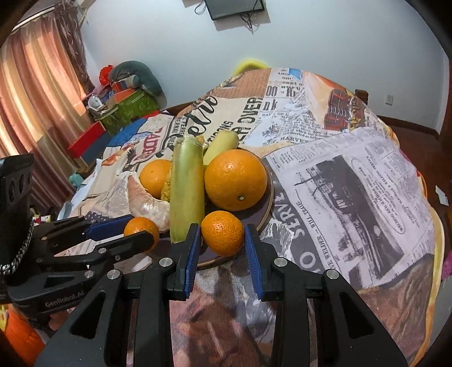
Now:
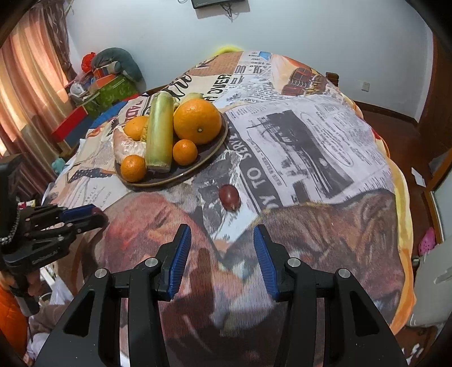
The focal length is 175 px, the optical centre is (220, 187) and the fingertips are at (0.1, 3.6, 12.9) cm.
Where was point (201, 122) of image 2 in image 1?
[243, 188]
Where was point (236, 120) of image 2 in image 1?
[281, 172]
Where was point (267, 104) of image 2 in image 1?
[314, 146]
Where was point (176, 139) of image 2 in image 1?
[209, 206]
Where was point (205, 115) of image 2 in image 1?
[248, 178]
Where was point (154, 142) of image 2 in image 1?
[181, 213]
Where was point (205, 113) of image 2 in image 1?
[248, 176]
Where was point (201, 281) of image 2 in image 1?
out of view
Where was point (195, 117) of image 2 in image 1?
[235, 182]
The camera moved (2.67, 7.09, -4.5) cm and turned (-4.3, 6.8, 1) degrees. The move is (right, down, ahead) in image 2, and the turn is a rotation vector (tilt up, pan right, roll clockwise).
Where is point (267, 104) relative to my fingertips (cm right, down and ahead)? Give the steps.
Match in image 1: (314, 146)
Lens distortion: too large to triangulate
Depth ≈ 29.0 cm
Right of the camera ≈ 8.7 cm
Down from the camera ≈ -15.4 cm
From the fingertips = (right, down, depth) - fingertips = (8.7, -15.4, 29.0) - (0.1, 3.6, 12.9) = (8.6, -19.0, 16.1) cm
If I closed now, would that point be between the fingertips? no
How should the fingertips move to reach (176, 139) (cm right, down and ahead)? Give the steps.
Match in image 1: (209, 206)
Lens distortion: small
Without the rotation = (209, 206) rotated by (4.3, -6.8, -1) degrees = (188, 193)
Disparity in y = 193 - 139 = 54 px
Pixels from centre = 193 - 187 = 6 px
Depth = (focal length × move down - pixels from centre × move ahead) / disparity = (175 × 7.09 - 6 × (-4.5)) / 54 = (1240.75 - (-27)) / 54 = 1267.75 / 54 = 23.5 cm
Right of the camera ≈ -6.2 cm
Down from the camera ≈ -6.7 cm
From the fingertips = (right, down, depth) - fingertips = (-6.2, -6.7, 23.5) - (0.1, 3.6, 12.9) = (-6.3, -10.3, 10.6) cm
If I closed now, would that point be between the fingertips? no
